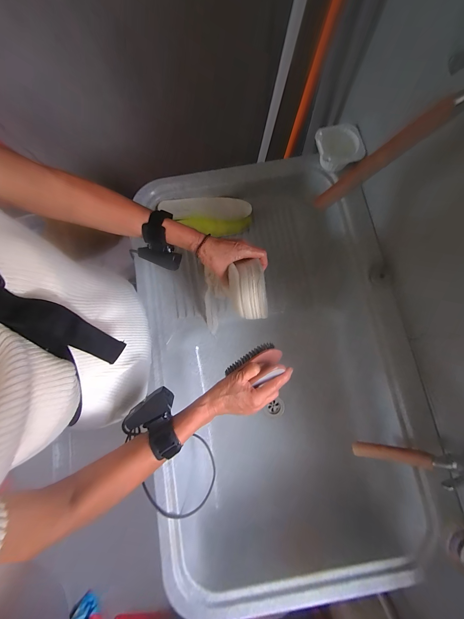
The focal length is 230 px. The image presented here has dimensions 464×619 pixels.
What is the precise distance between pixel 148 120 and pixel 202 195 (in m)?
0.216

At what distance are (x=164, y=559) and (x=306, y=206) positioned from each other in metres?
0.801

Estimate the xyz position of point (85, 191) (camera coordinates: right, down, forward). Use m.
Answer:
(-0.197, -0.160, 0.324)

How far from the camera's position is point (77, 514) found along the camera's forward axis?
10.48 inches

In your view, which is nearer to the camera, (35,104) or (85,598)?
(35,104)

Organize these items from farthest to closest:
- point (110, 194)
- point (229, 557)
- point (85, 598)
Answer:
point (85, 598) > point (229, 557) > point (110, 194)

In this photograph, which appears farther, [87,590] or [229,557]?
[87,590]

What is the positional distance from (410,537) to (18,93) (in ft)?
3.978

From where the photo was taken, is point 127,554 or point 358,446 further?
point 127,554

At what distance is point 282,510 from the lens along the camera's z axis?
1.707 ft

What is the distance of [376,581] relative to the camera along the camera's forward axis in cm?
38.0

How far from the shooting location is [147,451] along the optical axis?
325mm

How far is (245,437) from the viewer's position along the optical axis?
2.280ft

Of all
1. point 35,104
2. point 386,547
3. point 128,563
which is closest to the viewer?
point 386,547

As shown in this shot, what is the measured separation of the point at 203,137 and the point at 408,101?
1.481 feet

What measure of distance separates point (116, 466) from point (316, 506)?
466mm

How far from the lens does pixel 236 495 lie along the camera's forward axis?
572 millimetres

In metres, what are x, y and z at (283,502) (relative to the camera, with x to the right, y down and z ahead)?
(0.128, 0.464, 0.536)

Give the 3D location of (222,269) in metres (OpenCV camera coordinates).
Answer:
(-0.013, -0.069, 0.395)

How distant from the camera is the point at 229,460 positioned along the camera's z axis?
652 mm

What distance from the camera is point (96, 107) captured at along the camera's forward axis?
0.563 meters

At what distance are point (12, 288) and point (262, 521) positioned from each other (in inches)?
25.10

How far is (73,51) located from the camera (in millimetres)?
479
